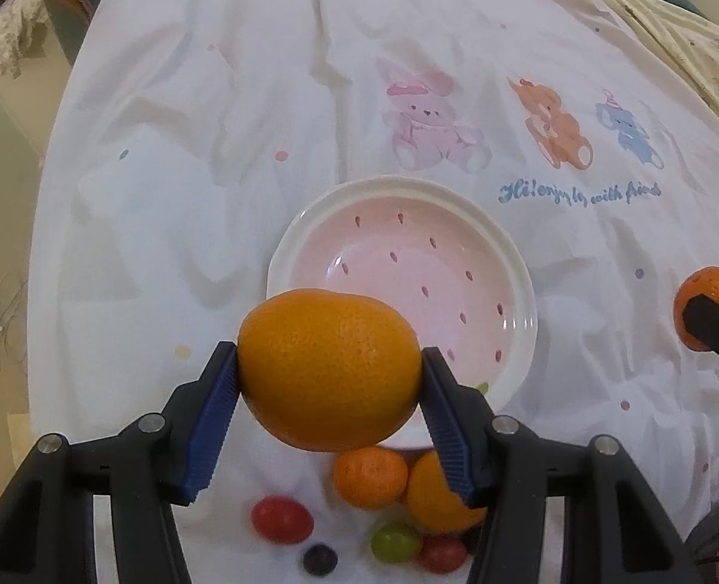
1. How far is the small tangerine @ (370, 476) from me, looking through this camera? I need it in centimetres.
19.5 centimetres.
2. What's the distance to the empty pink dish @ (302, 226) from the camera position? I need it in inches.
9.9 inches.
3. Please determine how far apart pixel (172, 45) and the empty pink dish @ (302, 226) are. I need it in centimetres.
25.3 centimetres.
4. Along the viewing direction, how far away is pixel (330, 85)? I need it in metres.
0.320 metres.
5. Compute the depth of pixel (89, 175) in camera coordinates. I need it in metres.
0.236 metres.
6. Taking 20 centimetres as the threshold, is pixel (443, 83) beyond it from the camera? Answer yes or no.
Yes.
